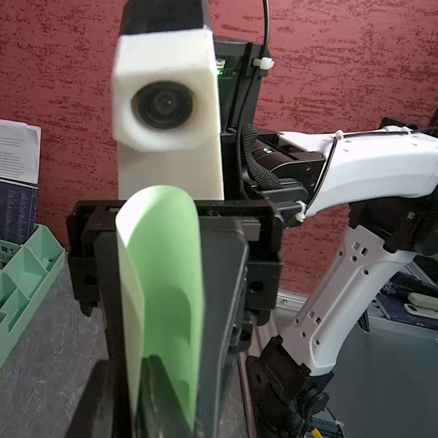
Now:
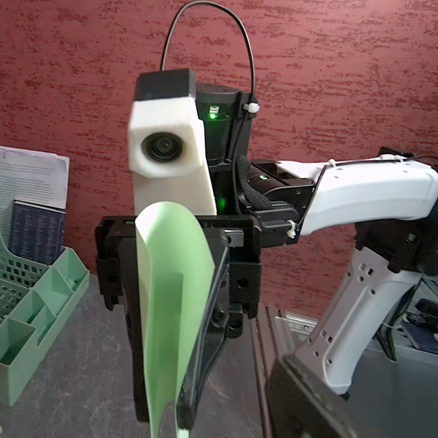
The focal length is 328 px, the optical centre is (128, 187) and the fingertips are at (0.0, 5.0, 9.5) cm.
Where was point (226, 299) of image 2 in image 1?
[241, 310]
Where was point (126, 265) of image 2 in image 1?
[106, 269]
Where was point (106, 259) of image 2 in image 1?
[82, 257]
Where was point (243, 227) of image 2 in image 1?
[259, 216]
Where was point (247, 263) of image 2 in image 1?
[264, 263]
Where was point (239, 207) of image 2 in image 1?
[243, 187]
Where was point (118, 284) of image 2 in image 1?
[96, 290]
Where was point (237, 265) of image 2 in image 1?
[252, 266]
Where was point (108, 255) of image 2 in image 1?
[85, 253]
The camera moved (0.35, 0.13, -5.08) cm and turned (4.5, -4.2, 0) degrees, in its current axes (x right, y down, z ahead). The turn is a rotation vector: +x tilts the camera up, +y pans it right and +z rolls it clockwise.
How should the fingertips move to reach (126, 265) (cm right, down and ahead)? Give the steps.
Same point in image 1: (106, 269)
Lens distortion: small
Corrected for the turn = (106, 269) rotated by (-4.5, 4.2, 0) degrees = (130, 297)
Disparity in y = 297 - 265 = 32 px
Pixels from centre = 297 - 187 = 110 px
Depth = (focal length · move down - pixels from centre · move ahead) / disparity = (328 · 0.13 - 110 · (-5.08)) / 32 = (42.64 - (-558.8)) / 32 = 601.44 / 32 = 18.8 cm
Right of the camera ≈ -0.1 cm
Down from the camera ≈ 4.2 cm
From the fingertips = (right, down, depth) - fingertips = (-0.1, 4.2, 18.8) - (0.0, 5.0, 9.5) = (-0.1, -0.8, 9.3) cm
Is that point where the fingertips would close? no
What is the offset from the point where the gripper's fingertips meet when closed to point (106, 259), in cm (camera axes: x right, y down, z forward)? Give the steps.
Same point in image 1: (82, 257)
Lens distortion: small
Corrected for the turn = (82, 257) rotated by (-4.5, 4.2, 0) degrees = (106, 284)
Disparity in y = 284 - 259 = 25 px
Pixels from centre = 284 - 187 = 97 px
Depth = (focal length · move down - pixels from centre · move ahead) / disparity = (328 · 0.13 - 97 · (-5.08)) / 25 = (42.64 - (-492.76)) / 25 = 535.4 / 25 = 21.4 cm
Right of the camera ≈ -1.4 cm
Down from the camera ≈ 4.4 cm
From the fingertips = (right, down, depth) - fingertips = (-1.4, 4.4, 21.4) - (0.0, 5.0, 9.5) = (-1.4, -0.6, 11.9) cm
Is that point where the fingertips would close? no
